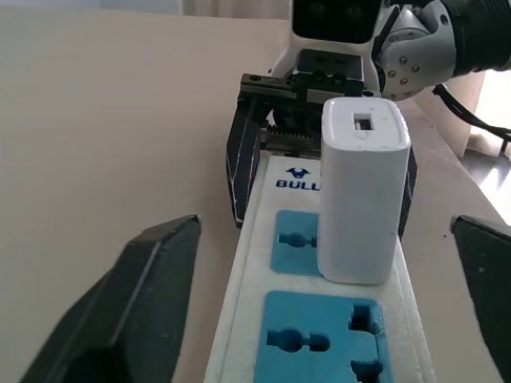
### How wide is the white charger from the gripper's point of view (mm)?
23

### Please, the length of the white charger (mm)?
60

### Guess how far the white charger is from the lens. Report lengths in mm.
124

